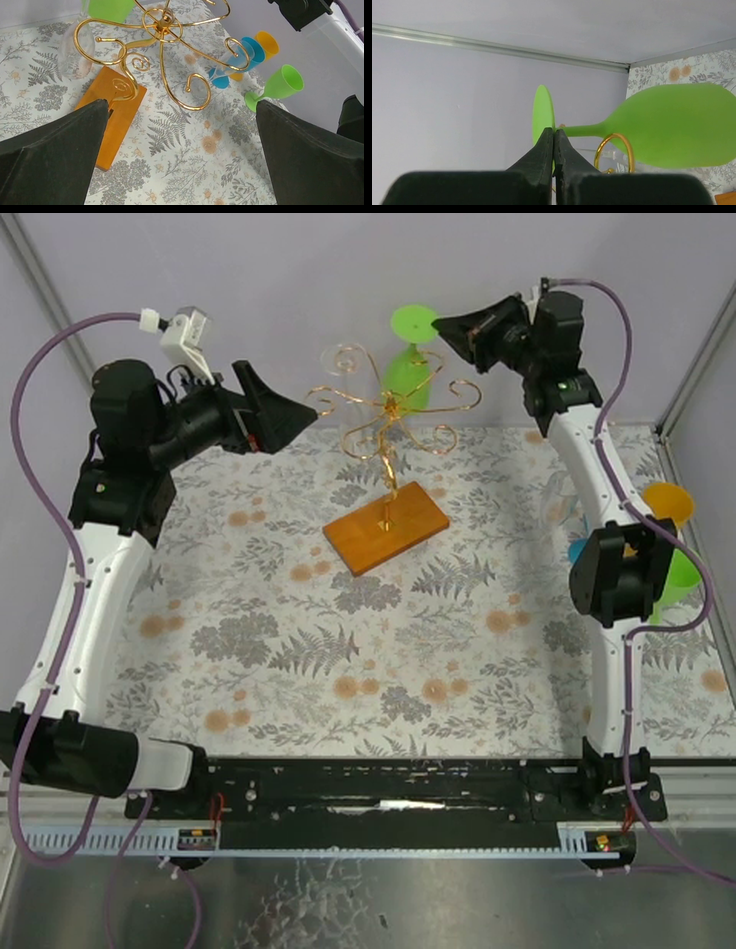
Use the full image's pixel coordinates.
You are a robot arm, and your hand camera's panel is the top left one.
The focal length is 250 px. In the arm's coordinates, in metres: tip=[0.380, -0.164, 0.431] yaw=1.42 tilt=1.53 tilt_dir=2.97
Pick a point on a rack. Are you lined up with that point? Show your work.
Rack: pixel (163, 28)
Spot straight below the gripper: (75, 204)
Offset right in the image ≈ 0.018 m
Offset up in the image ≈ 0.160 m
Image right, in the arm's axes = (cos(yaw), sin(yaw)) = (cos(1.42), sin(1.42)) = (0.150, 0.989)
Image up, in the arm's axes = (-sin(yaw), cos(yaw)) = (-0.989, 0.150)
Move = offset right × image right + offset up × image up = 0.018 × (0.150, 0.989) + 0.160 × (-0.989, 0.150) = (-0.156, 0.042) m
New position = tip + move = (0.380, -0.164) + (-0.156, 0.042) = (0.224, -0.122) m
Distance to move = √((-0.156)² + 0.042²) = 0.162 m
Lined up (within 0.02 m)? 0.162 ≥ 0.02, so no
